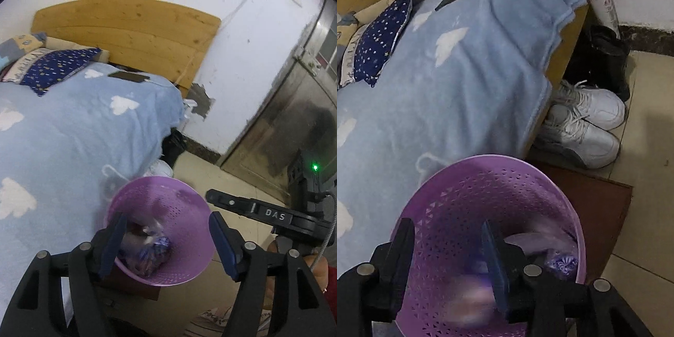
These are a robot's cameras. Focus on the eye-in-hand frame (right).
From this vantage point, how far off is pixel (620, 223)? Use m. Leave out the unit.
Answer: 0.414
Which one's nearer, pixel (538, 17) or pixel (342, 41)?
Answer: pixel (538, 17)
Which lies at a shorter distance from the camera: pixel (339, 222) or pixel (645, 188)?
Answer: pixel (339, 222)
Need to know the nearer one: pixel (559, 11) or pixel (613, 141).
Answer: pixel (559, 11)
What distance is there between pixel (613, 141) and pixel (559, 11)? Use m. Leave out the unit.
Answer: 0.300
Work out how far pixel (645, 188) is from pixel (620, 223). Use m. Leave out the unit.
Answer: 0.119
Let me check the distance from pixel (339, 222) to pixel (538, 17). Use m. Leave out the unit.
Answer: 0.509
